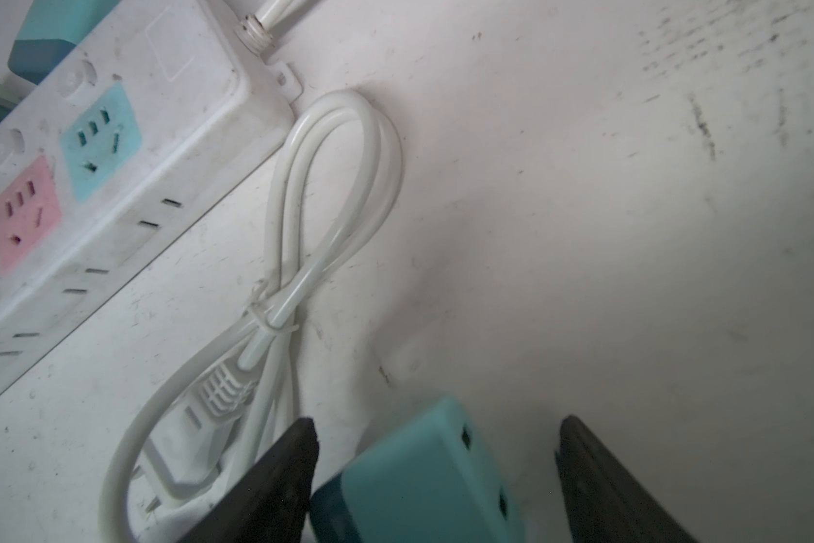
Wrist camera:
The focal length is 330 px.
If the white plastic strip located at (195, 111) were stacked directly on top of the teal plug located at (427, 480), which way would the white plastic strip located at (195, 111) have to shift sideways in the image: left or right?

Right.

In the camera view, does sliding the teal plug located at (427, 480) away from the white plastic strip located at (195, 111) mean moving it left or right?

Right.

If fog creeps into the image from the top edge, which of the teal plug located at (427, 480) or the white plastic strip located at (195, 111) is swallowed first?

The white plastic strip.

